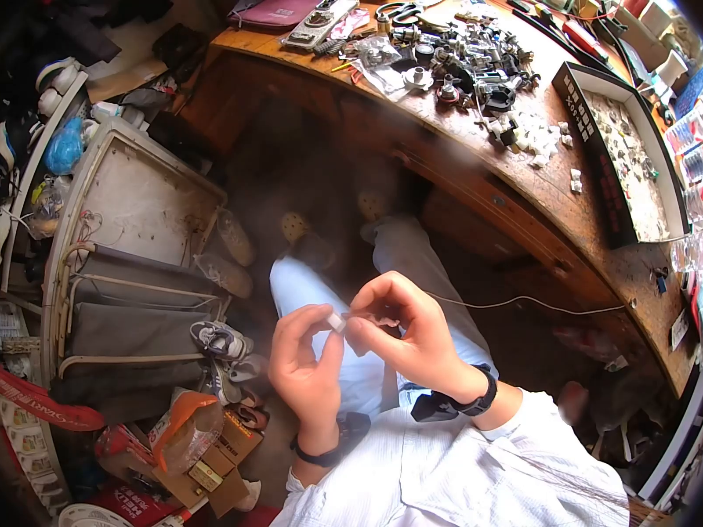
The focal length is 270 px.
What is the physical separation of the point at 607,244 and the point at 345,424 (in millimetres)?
457

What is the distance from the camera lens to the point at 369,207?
103.6cm

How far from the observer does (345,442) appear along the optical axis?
0.298 m

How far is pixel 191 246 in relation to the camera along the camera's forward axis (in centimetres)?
106.6

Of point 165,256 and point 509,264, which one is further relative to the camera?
point 165,256

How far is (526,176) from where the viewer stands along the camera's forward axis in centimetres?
28.8

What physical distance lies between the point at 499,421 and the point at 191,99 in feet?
4.173

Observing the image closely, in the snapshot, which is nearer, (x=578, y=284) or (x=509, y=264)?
(x=578, y=284)

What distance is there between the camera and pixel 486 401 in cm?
24.5

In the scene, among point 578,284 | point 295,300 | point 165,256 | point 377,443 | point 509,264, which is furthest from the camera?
point 165,256

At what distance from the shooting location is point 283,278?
56.4 cm

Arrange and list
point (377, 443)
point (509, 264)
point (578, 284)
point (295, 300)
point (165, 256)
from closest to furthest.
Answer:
point (377, 443) < point (578, 284) < point (295, 300) < point (509, 264) < point (165, 256)

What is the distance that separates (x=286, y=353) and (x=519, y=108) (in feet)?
1.454

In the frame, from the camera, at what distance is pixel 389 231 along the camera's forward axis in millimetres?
547

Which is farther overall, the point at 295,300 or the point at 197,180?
the point at 197,180

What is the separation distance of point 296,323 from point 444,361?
0.456ft

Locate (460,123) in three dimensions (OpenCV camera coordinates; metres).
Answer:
(0.146, -0.188, 0.309)

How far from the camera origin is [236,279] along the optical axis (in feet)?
3.562

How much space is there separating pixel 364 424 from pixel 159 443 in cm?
81.1

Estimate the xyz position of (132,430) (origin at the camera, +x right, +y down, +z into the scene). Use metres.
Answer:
(-0.989, 0.754, 0.738)

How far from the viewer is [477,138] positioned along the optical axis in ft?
0.992

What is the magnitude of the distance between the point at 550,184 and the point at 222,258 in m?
1.134

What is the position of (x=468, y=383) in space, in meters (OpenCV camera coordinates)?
(0.118, 0.122, 0.236)
